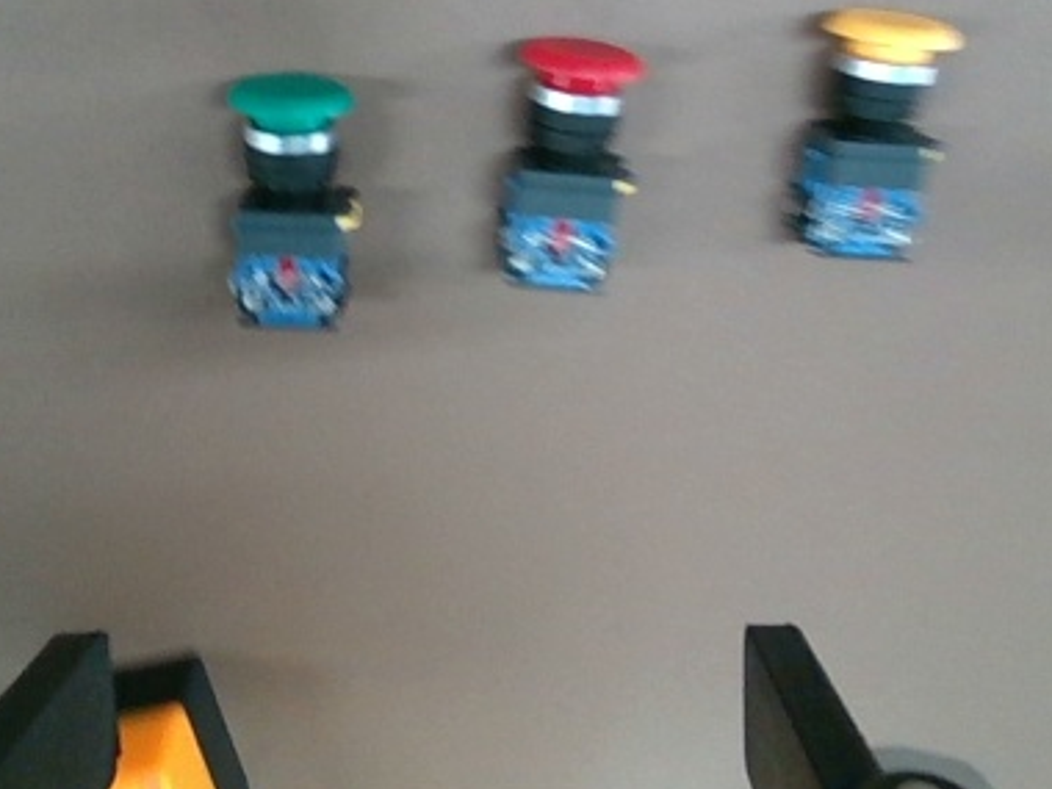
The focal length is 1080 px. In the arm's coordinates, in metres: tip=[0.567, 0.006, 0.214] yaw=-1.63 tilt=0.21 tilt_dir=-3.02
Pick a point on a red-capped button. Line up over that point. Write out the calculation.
Red-capped button: at (568, 65)
Where the gripper would land: (435, 229)
Gap right in the picture: about 0.042 m
Gap up in the picture: about 0.060 m
Picture right, in the arm's axes = (cos(yaw), sin(yaw)) = (cos(-1.63), sin(-1.63)) = (-0.059, -0.998)
Picture up, in the arm's axes = (-sin(yaw), cos(yaw)) = (0.998, -0.059)
Move = gap right * picture right + gap up * picture up = 0.042 * (-0.059, -0.998) + 0.060 * (0.998, -0.059) = (0.057, -0.045) m
Target = tip + move = (0.567, 0.006) + (0.057, -0.045) = (0.624, -0.039) m
Length of the move = sqrt(0.057^2 + (-0.045)^2) = 0.073 m
Lined up already (within 0.02 m)? 0.073 >= 0.02, so no
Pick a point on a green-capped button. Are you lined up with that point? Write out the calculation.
Green-capped button: at (280, 101)
Where the gripper would land: (435, 229)
Gap right in the picture: about -0.045 m
Gap up in the picture: about 0.050 m
Picture right, in the arm's axes = (cos(yaw), sin(yaw)) = (cos(-1.63), sin(-1.63)) = (-0.059, -0.998)
Picture up, in the arm's axes = (-sin(yaw), cos(yaw)) = (0.998, -0.059)
Move = gap right * picture right + gap up * picture up = -0.045 * (-0.059, -0.998) + 0.050 * (0.998, -0.059) = (0.053, 0.042) m
Target = tip + move = (0.567, 0.006) + (0.053, 0.042) = (0.620, 0.048) m
Length of the move = sqrt(0.053^2 + 0.042^2) = 0.068 m
Lined up (within 0.02 m)? 0.068 >= 0.02, so no
